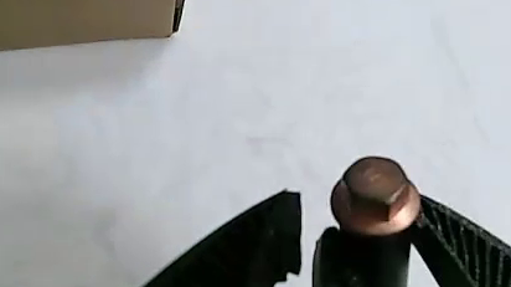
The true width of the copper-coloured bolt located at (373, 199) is 2 centimetres.
